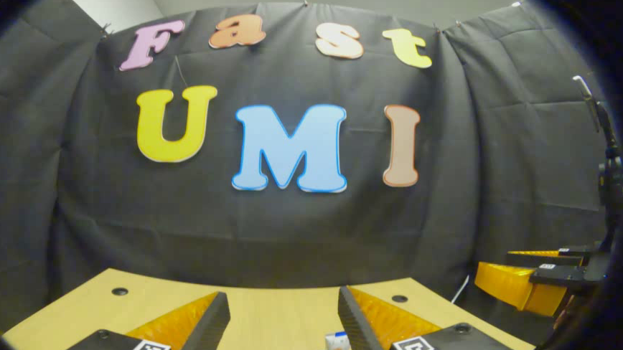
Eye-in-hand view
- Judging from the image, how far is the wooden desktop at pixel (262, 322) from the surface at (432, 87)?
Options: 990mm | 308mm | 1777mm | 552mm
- 990mm
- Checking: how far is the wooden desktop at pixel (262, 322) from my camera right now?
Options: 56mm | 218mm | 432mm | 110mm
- 432mm
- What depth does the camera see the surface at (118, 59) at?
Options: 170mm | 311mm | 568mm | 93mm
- 568mm
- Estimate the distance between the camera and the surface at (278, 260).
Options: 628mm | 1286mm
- 628mm
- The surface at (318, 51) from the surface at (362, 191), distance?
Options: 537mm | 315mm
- 537mm
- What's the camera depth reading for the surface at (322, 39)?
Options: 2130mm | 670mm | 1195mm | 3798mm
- 670mm
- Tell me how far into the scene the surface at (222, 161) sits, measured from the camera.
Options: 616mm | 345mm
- 616mm
